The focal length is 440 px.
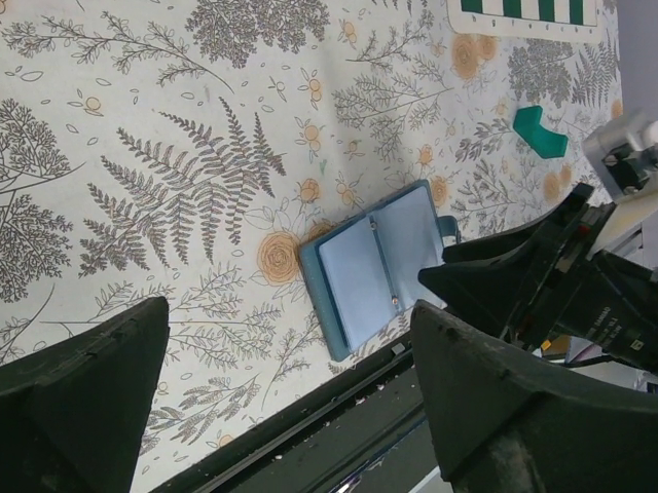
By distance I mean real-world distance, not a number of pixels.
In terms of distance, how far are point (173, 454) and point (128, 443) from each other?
7.93 inches

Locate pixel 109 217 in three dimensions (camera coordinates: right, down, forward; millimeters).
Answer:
(-131, -17, 252)

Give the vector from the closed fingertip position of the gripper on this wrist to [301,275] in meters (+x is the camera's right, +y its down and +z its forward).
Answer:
(-0.007, 0.002, 0.194)

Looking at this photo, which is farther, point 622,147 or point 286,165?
point 286,165

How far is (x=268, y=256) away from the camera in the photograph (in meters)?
0.323

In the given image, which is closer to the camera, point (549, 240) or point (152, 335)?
point (152, 335)

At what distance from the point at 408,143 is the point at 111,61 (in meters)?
0.255

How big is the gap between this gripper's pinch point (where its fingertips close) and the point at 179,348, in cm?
16.5

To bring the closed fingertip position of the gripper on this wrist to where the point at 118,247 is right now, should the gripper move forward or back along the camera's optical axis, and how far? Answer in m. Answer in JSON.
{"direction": "forward", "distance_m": 0.108}

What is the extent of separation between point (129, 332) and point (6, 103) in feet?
0.611

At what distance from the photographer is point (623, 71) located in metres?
0.697

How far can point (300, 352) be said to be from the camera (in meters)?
0.345

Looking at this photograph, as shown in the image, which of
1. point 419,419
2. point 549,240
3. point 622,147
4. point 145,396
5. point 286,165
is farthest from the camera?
point 419,419

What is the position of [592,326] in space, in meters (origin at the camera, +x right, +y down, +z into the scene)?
(0.161, 0.049, 0.283)

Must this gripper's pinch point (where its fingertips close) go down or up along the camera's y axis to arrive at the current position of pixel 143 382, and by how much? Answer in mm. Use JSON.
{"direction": "down", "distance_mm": 18}

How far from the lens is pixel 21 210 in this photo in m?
0.223

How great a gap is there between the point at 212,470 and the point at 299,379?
0.298 feet

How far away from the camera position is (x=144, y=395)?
0.122 meters

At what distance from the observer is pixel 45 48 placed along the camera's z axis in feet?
0.744

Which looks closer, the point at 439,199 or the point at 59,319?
the point at 59,319

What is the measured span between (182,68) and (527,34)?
42.1cm

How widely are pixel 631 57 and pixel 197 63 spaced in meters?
0.683

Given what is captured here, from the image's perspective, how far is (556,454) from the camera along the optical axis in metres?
0.069

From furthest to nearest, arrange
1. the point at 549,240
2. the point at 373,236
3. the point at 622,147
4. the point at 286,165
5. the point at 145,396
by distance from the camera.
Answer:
the point at 373,236, the point at 286,165, the point at 549,240, the point at 622,147, the point at 145,396

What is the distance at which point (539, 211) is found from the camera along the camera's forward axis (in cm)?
56.1

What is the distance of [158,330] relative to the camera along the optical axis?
0.135 meters

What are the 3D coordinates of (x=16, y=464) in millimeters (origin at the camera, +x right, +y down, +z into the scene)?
(-49, 34, 65)
